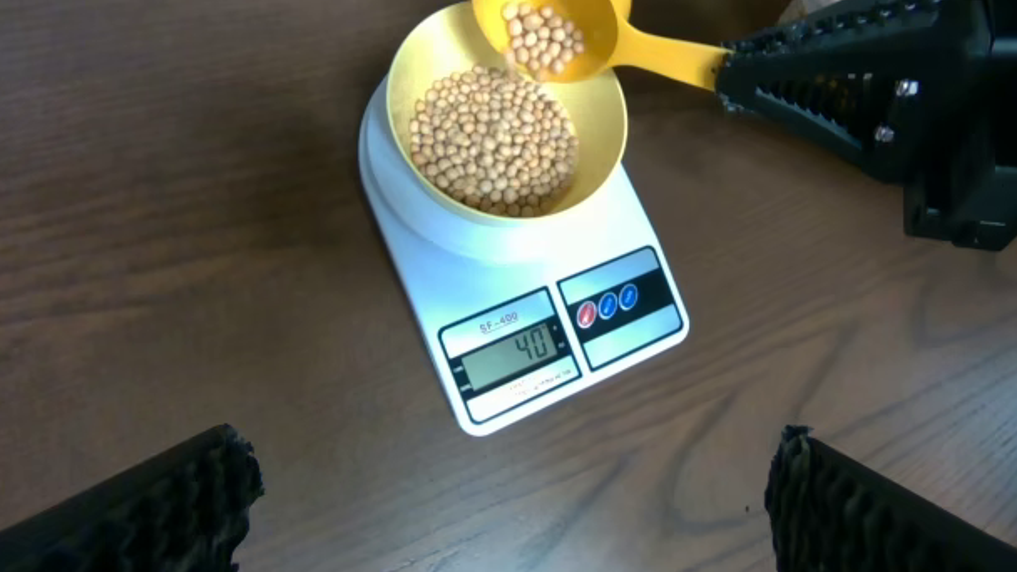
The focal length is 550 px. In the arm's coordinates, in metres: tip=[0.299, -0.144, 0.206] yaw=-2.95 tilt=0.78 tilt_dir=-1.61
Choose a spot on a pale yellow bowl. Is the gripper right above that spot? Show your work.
Pale yellow bowl: pixel (444, 47)
Spot straight below the gripper: (424, 449)
Error right in the picture ≈ -0.008 m (as if seen from straight overhead; perspective puts the point's pixel right of the landing spot)
Error up in the picture ≈ 0.199 m
Picture right, in the arm's axes = (cos(yaw), sin(yaw)) = (cos(-2.95), sin(-2.95)) = (-0.982, -0.190)
Picture up, in the arm's axes = (-sin(yaw), cos(yaw)) = (0.190, -0.982)
Move = error right * picture right + error up * picture up = -0.008 * (-0.982, -0.190) + 0.199 * (0.190, -0.982) = (0.046, -0.194) m
New position = tip + move = (0.299, -0.144) + (0.046, -0.194) = (0.345, -0.338) m
Distance to move = sqrt(0.046^2 + (-0.194)^2) = 0.199 m
Lined up (within 0.02 m)? 0.199 >= 0.02, so no
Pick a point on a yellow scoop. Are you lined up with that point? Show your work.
Yellow scoop: pixel (626, 49)
Spot straight below the gripper: (424, 449)
Error right in the picture ≈ 0.059 m
Error up in the picture ≈ 0.154 m
Picture right, in the arm's axes = (cos(yaw), sin(yaw)) = (cos(-2.95), sin(-2.95)) = (-0.982, -0.190)
Picture up, in the arm's axes = (-sin(yaw), cos(yaw)) = (0.190, -0.982)
Move = error right * picture right + error up * picture up = 0.059 * (-0.982, -0.190) + 0.154 * (0.190, -0.982) = (-0.029, -0.162) m
New position = tip + move = (0.299, -0.144) + (-0.029, -0.162) = (0.270, -0.306) m
Distance to move = sqrt((-0.029)^2 + (-0.162)^2) = 0.165 m
Lined up (within 0.02 m)? 0.165 >= 0.02, so no
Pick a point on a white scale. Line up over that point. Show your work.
White scale: pixel (549, 306)
Spot straight below the gripper: (424, 449)
Error right in the picture ≈ 0.063 m
Error up in the picture ≈ 0.077 m
Picture right, in the arm's axes = (cos(yaw), sin(yaw)) = (cos(-2.95), sin(-2.95)) = (-0.982, -0.190)
Picture up, in the arm's axes = (-sin(yaw), cos(yaw)) = (0.190, -0.982)
Move = error right * picture right + error up * picture up = 0.063 * (-0.982, -0.190) + 0.077 * (0.190, -0.982) = (-0.047, -0.088) m
New position = tip + move = (0.299, -0.144) + (-0.047, -0.088) = (0.252, -0.232) m
Distance to move = sqrt((-0.047)^2 + (-0.088)^2) = 0.100 m
Lined up before the move (within 0.02 m)? 0.100 >= 0.02, so no
